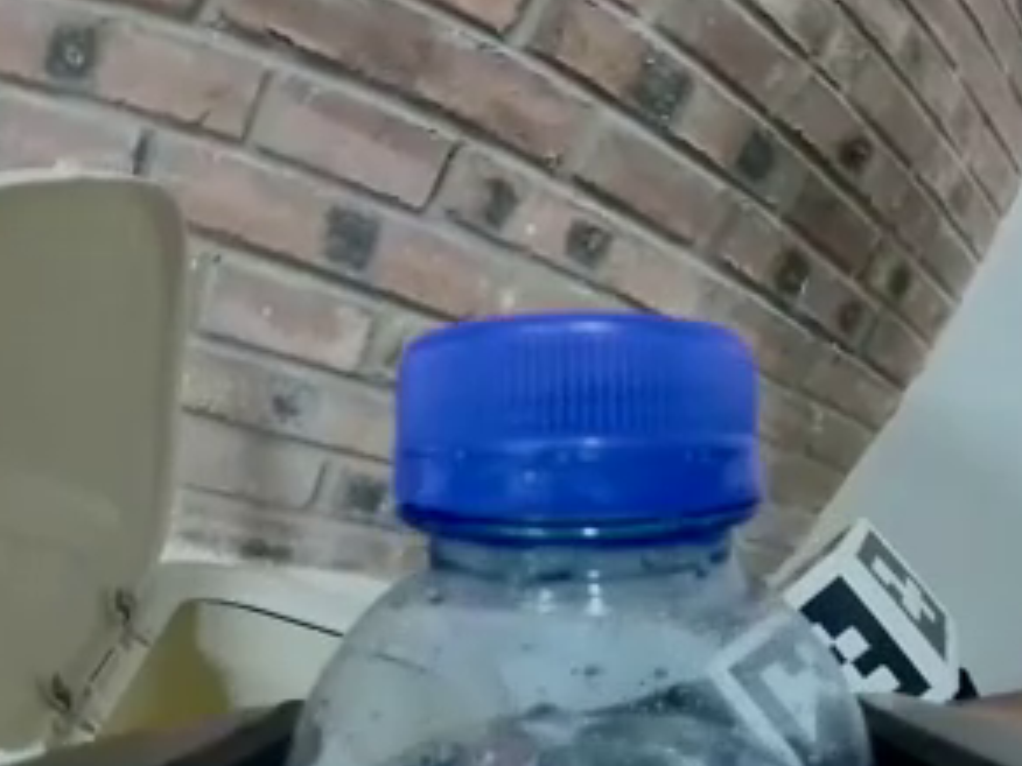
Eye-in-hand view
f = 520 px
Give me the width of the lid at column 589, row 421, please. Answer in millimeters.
About 31 mm
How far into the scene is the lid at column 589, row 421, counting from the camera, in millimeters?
About 75 mm
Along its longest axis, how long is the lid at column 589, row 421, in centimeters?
About 5.9 cm
